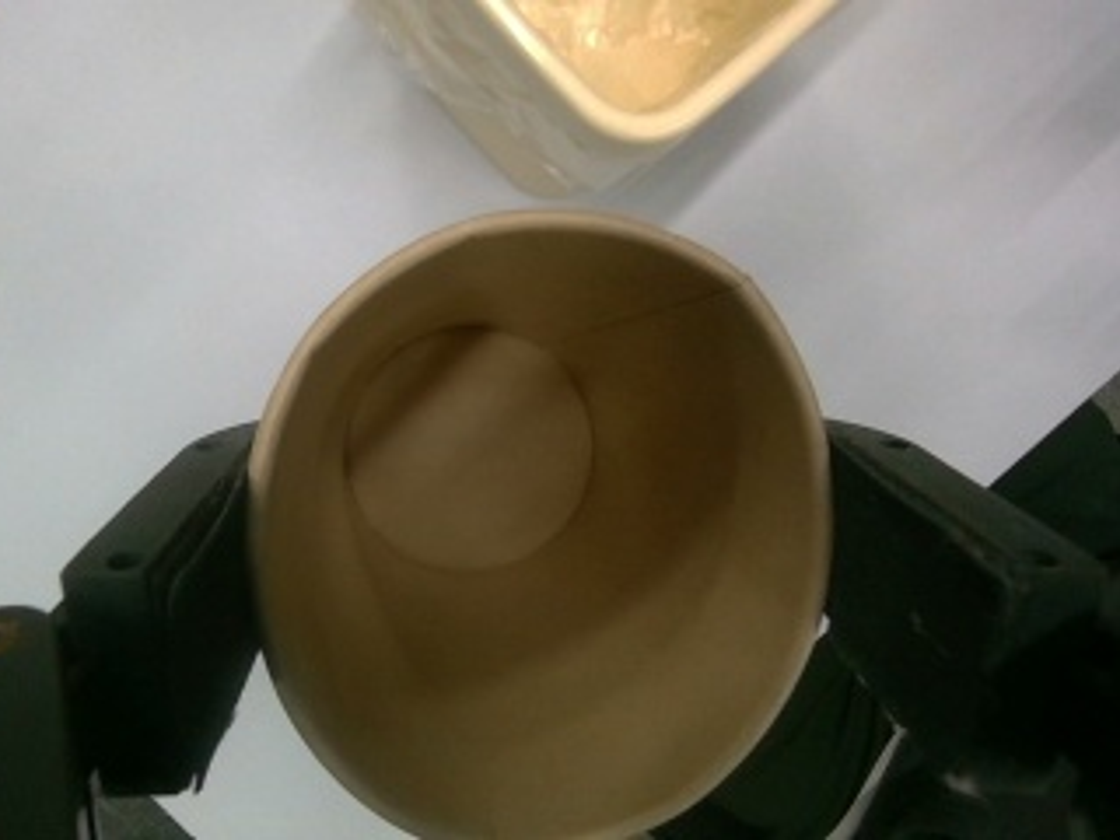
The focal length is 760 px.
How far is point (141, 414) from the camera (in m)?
0.363
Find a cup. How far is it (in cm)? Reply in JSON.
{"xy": [540, 526], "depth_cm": 15.1}
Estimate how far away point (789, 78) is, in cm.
37.6
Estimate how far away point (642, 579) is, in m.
0.107
